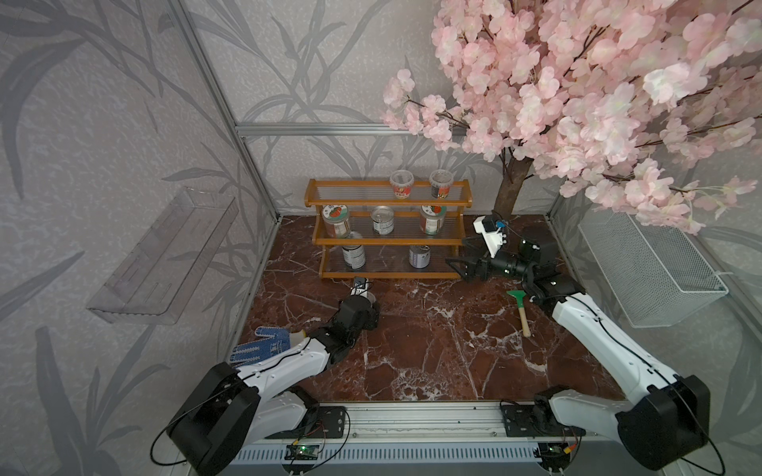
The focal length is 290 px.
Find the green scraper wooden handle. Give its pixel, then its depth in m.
(526, 330), 0.897 m
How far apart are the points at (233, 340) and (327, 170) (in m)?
0.665
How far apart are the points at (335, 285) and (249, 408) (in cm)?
60.9
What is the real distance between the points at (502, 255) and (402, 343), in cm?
42.8
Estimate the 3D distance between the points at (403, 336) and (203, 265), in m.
0.571
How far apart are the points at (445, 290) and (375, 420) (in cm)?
44.3
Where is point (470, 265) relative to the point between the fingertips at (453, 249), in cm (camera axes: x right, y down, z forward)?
1.8, 3.0, -9.6
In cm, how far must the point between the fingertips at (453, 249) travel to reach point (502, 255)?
12.3
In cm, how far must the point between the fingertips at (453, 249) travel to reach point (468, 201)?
18.7
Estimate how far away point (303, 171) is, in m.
1.110
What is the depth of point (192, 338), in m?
0.800
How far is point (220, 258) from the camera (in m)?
0.924
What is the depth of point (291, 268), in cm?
106.0
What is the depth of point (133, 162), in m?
0.623
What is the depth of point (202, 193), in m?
0.776
